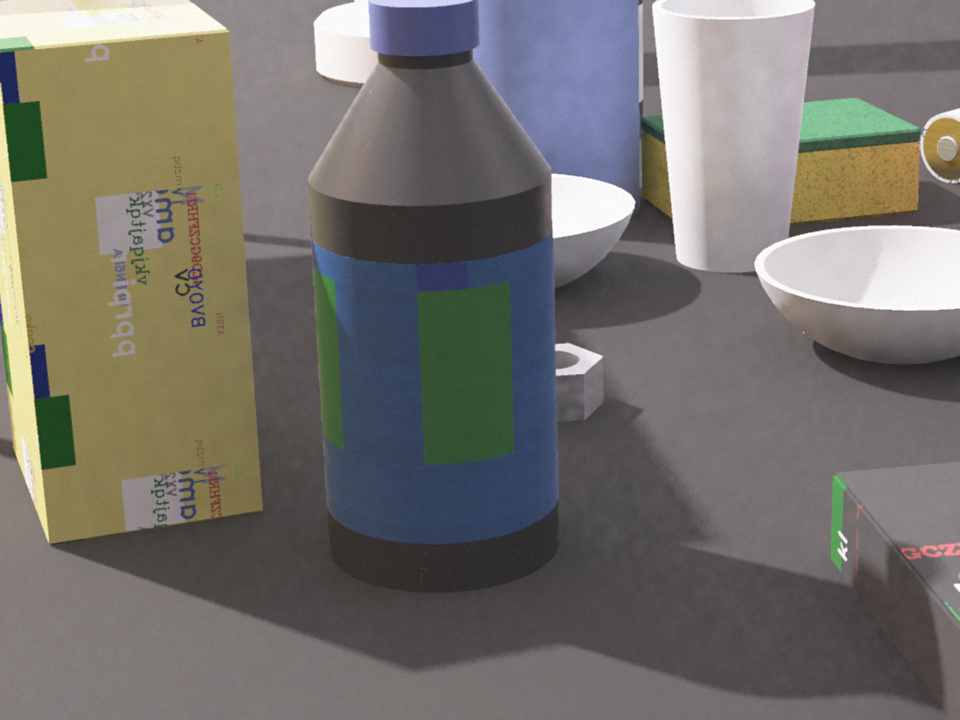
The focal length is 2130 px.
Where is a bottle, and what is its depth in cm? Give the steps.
Pixel: (435, 318)
Edges: (315, 299), (554, 292)
Apparent size = sqrt((554 - 315)**2 + (299 - 292)**2) = 239 px
Actual size ~ 6.6 cm
Depth = focal length * actual size / apparent size = 2130 * 6.6 / 239 = 58.8 cm
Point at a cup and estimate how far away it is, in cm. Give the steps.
Pixel: (731, 123)
Edges: (665, 136), (799, 136)
Apparent size = 799 - 665 = 134 px
Actual size ~ 5.4 cm
Depth = focal length * actual size / apparent size = 2130 * 5.4 / 134 = 85.8 cm
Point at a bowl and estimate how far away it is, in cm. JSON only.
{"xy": [875, 280], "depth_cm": 81.8}
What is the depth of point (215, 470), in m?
0.644
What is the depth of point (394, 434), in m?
0.582
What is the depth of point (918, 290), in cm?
81.3
